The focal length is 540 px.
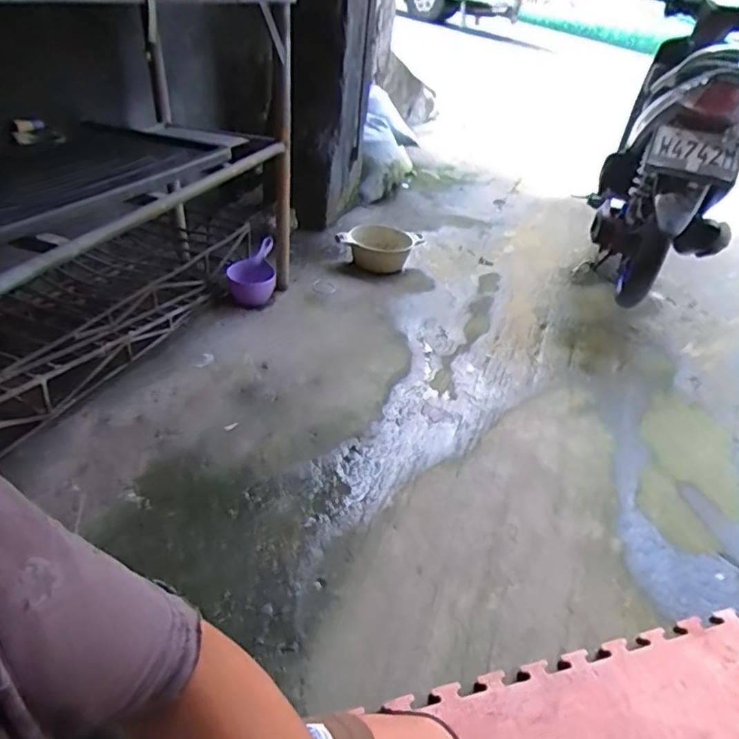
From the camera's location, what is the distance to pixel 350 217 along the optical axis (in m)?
2.71

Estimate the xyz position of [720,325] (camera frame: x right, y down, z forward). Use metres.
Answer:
(1.345, -0.168, 2.064)

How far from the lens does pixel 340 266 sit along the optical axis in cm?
217.3

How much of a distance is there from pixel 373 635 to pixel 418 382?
76.1cm

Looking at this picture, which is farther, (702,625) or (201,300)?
(201,300)

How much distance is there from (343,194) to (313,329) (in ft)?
3.42

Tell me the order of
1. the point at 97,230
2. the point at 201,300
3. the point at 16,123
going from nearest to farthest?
the point at 97,230, the point at 16,123, the point at 201,300

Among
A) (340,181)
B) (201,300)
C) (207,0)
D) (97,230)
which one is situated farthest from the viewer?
(340,181)

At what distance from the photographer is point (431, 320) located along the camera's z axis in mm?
1845

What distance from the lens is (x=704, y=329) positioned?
6.593 ft

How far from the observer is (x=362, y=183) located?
265.6 cm

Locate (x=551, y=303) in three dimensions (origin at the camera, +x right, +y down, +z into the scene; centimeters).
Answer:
(67.9, -24.6, 201.0)

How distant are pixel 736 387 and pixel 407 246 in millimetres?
1221

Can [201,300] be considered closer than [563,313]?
Yes

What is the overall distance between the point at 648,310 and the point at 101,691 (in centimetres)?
220.3

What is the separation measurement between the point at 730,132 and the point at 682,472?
0.99 meters

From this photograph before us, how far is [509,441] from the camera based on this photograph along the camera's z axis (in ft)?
4.48

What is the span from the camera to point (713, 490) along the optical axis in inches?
51.60

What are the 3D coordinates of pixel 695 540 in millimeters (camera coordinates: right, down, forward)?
(710, 372, 1172)

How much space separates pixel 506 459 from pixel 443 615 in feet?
1.51

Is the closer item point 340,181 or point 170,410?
point 170,410

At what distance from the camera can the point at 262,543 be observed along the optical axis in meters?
1.04

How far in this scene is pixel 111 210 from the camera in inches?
41.52
